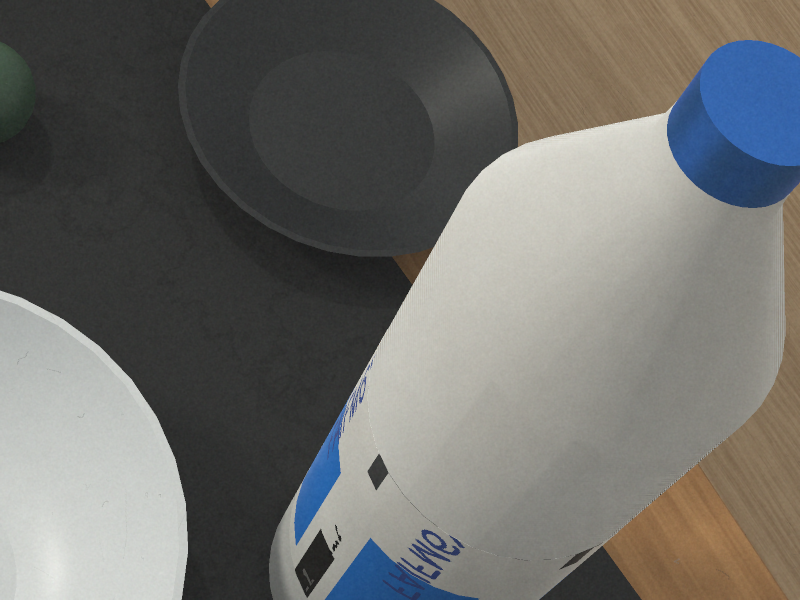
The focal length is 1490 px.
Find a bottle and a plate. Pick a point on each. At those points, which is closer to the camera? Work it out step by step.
Bottle: at (562, 351), depth ≈ 32.9 cm
Plate: at (344, 117), depth ≈ 64.7 cm
Compare the depths: 32.9 < 64.7
Closer to the camera: bottle
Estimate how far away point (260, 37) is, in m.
0.65
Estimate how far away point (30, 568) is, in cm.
52.1
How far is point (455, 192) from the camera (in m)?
0.63
